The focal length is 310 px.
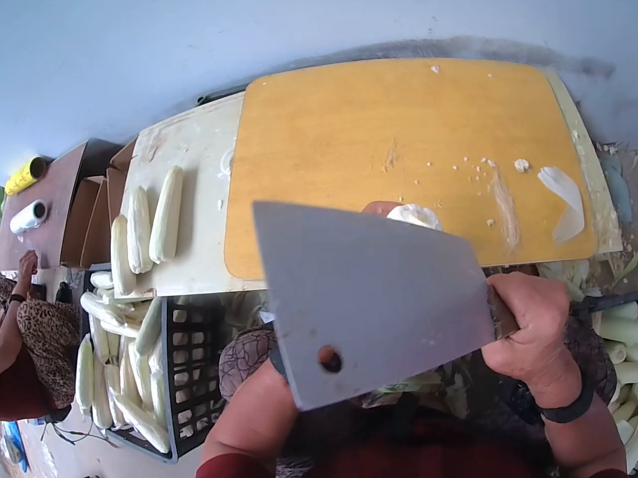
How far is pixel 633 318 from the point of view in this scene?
14.45 inches

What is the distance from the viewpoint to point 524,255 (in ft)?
1.19

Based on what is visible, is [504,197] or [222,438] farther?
[504,197]

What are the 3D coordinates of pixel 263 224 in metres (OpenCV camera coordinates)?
(-0.021, -0.006, 0.118)

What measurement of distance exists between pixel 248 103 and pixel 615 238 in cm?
69.7

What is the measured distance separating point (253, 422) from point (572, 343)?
38.8cm

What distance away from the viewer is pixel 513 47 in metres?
0.42

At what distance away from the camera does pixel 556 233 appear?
35.5cm

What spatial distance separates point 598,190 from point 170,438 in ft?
3.14

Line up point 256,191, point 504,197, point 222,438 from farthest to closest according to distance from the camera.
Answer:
point 256,191
point 504,197
point 222,438

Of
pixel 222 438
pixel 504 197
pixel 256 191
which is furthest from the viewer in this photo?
pixel 256 191

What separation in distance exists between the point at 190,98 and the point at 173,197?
0.28 metres

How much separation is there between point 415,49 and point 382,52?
6.5 cm

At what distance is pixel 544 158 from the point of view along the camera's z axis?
0.39m

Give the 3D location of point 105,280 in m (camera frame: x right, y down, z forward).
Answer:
(-0.523, 0.089, 0.611)

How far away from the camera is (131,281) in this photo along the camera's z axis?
49.9 cm

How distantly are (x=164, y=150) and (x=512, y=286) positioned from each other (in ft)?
2.19

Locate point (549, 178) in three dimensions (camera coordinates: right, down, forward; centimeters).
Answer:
(35.3, -10.1, 37.6)

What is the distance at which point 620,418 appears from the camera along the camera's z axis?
299 millimetres

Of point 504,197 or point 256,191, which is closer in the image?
point 504,197

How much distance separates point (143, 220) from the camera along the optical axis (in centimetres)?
51.5

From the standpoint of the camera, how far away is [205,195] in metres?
0.51
